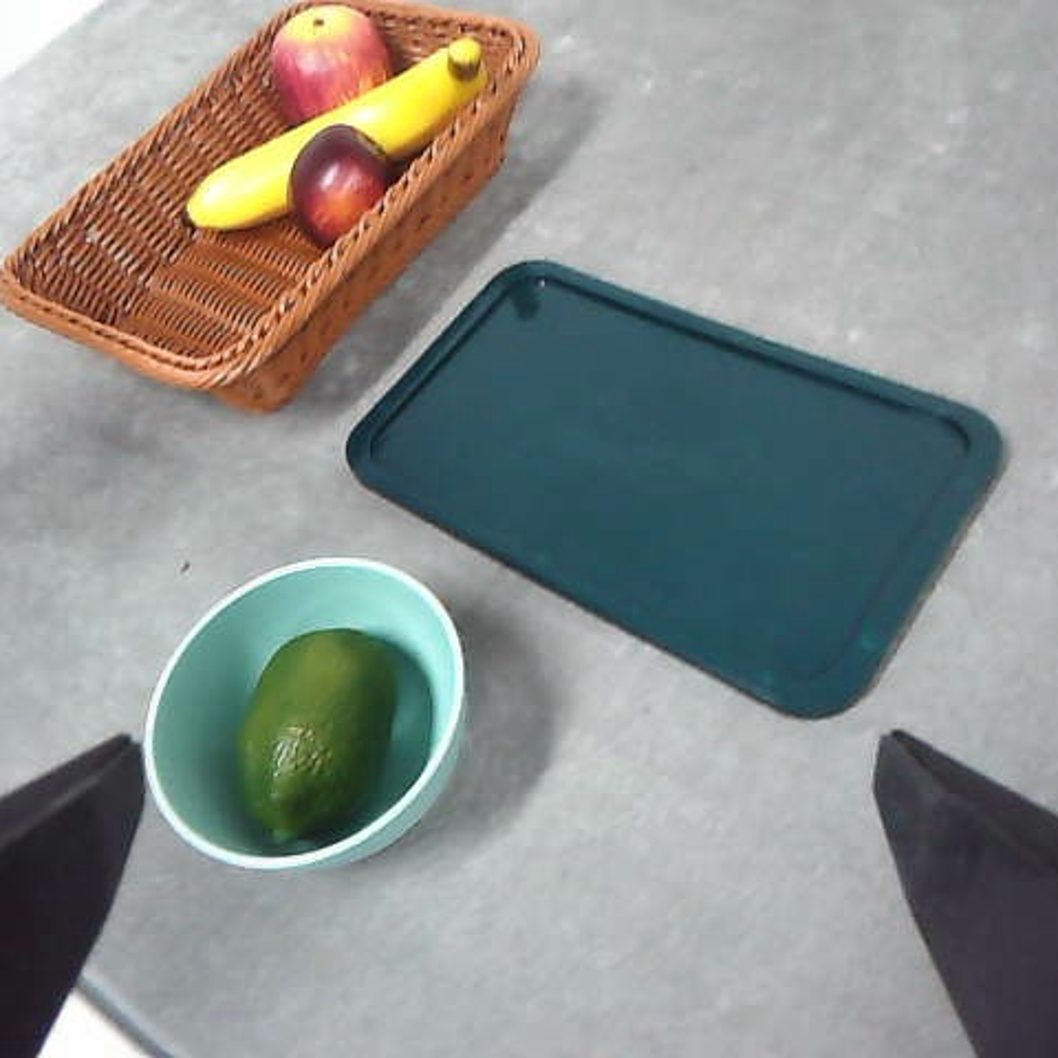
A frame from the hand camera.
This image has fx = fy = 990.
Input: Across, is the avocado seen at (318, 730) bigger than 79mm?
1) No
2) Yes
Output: 1
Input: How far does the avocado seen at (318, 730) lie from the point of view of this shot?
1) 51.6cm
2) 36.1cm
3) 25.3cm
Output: 2
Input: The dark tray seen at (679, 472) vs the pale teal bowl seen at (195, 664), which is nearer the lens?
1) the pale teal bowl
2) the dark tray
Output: 1
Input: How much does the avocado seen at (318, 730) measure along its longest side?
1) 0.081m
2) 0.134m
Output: 1
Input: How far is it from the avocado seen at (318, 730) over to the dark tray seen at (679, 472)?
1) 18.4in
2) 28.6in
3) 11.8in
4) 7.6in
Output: 4
